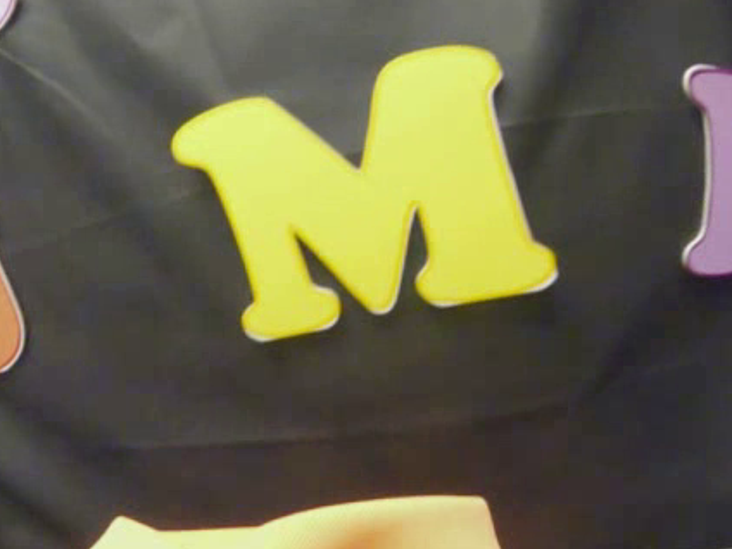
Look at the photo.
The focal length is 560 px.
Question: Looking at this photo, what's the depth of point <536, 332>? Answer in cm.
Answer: 62.8cm

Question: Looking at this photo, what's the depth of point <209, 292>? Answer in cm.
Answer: 64.0cm

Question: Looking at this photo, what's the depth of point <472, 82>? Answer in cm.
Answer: 54.0cm

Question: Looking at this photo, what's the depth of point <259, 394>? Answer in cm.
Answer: 67.8cm

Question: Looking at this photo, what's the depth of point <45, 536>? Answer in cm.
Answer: 80.8cm

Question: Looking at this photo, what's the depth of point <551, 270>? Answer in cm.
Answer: 59.7cm

